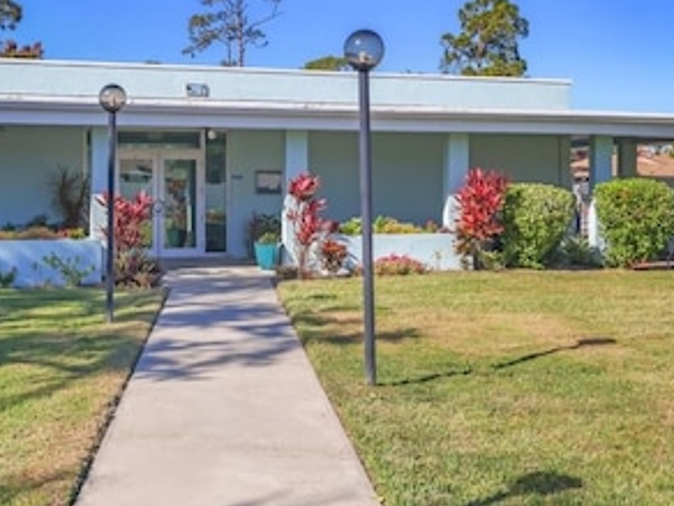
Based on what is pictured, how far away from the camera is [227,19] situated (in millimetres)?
43106

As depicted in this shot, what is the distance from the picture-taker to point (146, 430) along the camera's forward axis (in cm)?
527

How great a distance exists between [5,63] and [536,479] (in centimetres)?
1469

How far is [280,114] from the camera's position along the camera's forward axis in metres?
14.0

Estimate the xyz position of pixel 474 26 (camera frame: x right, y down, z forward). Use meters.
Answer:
(6.53, -11.09, 39.72)

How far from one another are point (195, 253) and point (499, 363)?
10087 mm

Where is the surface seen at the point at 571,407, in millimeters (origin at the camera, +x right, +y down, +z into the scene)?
(1659, 1105, 6277)

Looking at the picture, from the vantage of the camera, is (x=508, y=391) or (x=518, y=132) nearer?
(x=508, y=391)

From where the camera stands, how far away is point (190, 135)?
1622 cm

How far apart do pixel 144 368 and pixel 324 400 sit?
1.80 meters

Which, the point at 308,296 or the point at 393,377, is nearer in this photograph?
the point at 393,377

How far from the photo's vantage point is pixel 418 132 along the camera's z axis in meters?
16.5

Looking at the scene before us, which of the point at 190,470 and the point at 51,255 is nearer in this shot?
the point at 190,470

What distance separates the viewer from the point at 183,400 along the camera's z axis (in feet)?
19.9

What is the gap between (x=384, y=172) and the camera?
694 inches

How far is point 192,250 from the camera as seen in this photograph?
16723 millimetres

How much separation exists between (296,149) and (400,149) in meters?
3.72

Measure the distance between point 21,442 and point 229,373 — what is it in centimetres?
244

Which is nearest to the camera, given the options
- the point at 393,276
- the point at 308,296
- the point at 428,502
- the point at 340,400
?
the point at 428,502

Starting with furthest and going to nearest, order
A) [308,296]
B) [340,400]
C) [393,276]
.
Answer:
[393,276], [308,296], [340,400]

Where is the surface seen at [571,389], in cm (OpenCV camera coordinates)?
(181, 106, 685)

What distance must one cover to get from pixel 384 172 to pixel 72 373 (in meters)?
11.8

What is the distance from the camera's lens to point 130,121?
527 inches
